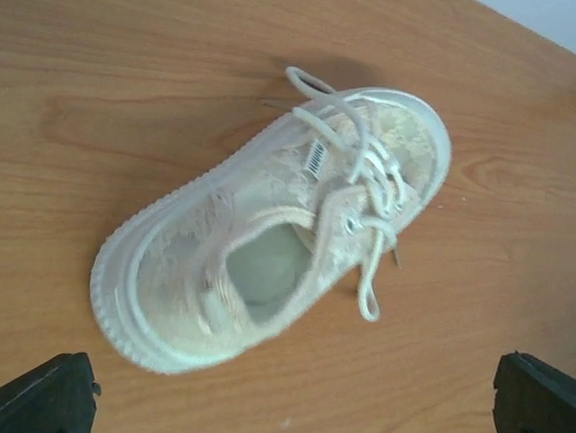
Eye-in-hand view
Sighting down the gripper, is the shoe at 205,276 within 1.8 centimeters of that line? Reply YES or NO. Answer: NO.
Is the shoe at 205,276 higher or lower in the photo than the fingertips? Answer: Higher.
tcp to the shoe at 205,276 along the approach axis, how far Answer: Approximately 2.6 inches.
